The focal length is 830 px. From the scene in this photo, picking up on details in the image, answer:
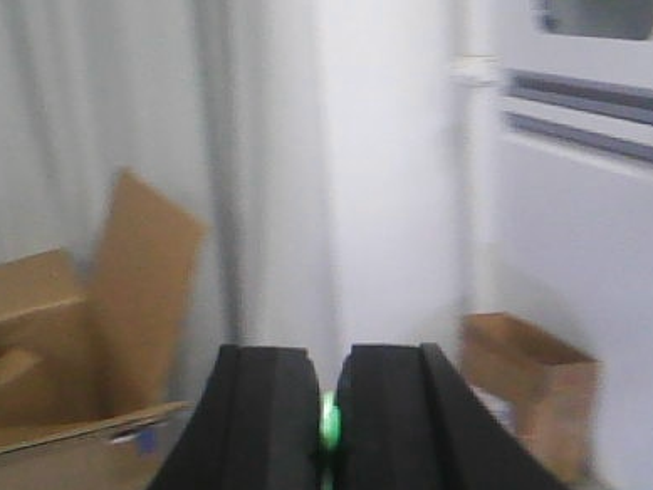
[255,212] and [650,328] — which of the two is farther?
[255,212]

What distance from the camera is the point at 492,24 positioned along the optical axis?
1.294 metres

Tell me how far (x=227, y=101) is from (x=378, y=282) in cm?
44.1

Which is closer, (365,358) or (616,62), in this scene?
(365,358)

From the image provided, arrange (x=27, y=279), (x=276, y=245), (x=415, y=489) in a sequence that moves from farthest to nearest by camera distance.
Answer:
(x=276, y=245) → (x=27, y=279) → (x=415, y=489)

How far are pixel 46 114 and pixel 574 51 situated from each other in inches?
34.18

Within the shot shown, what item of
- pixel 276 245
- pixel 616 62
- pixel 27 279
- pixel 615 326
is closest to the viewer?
pixel 616 62

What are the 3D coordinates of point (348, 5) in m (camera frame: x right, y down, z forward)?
(0.037, -0.405, 1.384)

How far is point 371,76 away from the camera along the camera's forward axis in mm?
1433

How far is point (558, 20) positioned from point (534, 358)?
0.505 m

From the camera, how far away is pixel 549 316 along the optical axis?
133.2 centimetres

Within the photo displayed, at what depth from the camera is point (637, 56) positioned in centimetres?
101.1

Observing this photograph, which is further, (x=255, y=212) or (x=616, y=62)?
(x=255, y=212)

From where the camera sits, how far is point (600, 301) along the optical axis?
1201mm

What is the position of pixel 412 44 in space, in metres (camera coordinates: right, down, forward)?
(0.149, -0.350, 1.430)

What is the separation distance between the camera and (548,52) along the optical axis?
117.7cm

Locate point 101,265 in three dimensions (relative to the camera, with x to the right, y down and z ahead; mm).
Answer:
(-352, 32, 1310)

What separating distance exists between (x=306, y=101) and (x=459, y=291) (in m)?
0.476

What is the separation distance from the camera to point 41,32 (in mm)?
1357

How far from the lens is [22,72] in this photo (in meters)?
1.375

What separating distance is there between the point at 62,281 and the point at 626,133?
91.3cm

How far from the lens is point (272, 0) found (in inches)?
55.04

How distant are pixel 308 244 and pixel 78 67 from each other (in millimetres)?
525
